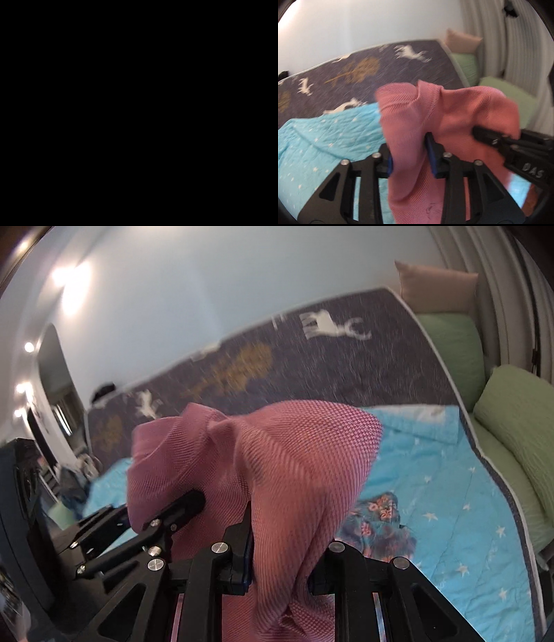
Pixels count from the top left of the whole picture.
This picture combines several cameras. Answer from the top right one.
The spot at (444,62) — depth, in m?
0.744m.
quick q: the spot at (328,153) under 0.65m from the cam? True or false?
True.
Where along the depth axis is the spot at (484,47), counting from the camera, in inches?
29.1in.
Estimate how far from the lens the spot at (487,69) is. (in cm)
82.0cm.
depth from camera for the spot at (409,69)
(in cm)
69.6cm.
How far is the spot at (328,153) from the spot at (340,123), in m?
0.174m.
